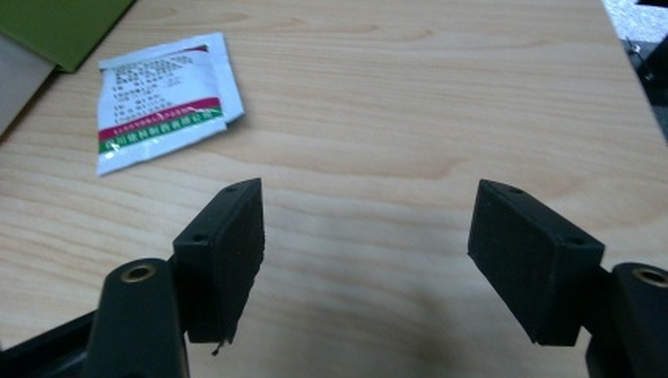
Of point <397, 243> and the white sachet at <164, 103>, the camera is farther from the white sachet at <164, 103>.
The real-world distance between point <522, 207> and the white sachet at <164, 103> is approximately 15.9 centimetres.
From the viewpoint of this photo, point <560, 340> is 7.1 centimetres away.
The depth of point <637, 216> is 13.6 centimetres.
